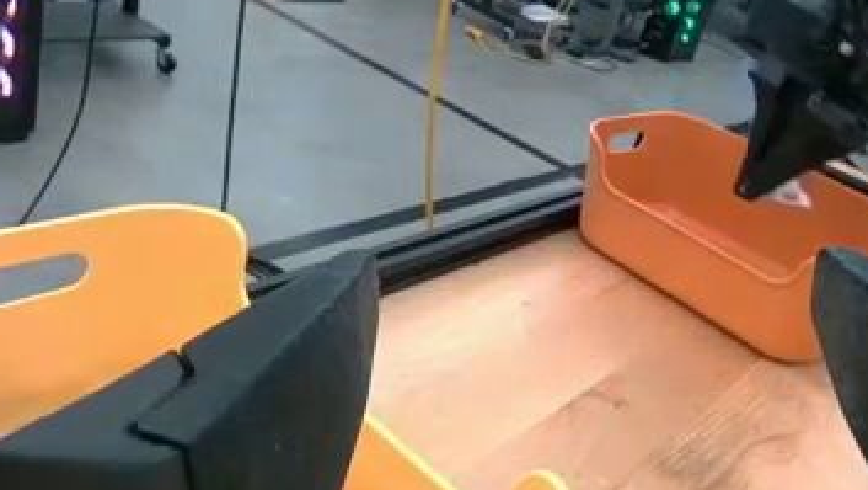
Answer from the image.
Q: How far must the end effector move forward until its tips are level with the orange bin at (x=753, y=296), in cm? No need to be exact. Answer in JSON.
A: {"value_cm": 30}
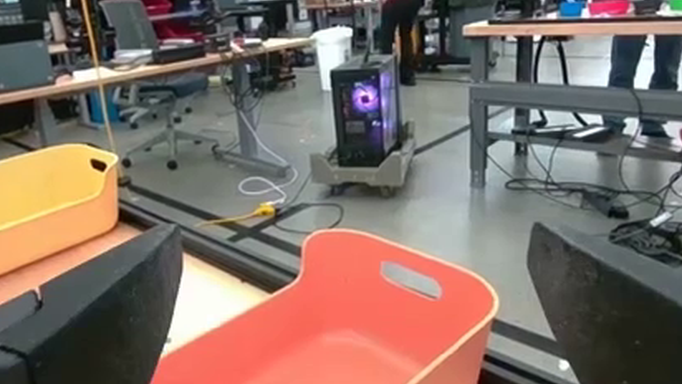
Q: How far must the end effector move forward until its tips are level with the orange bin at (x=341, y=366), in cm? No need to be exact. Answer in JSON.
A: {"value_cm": 18}
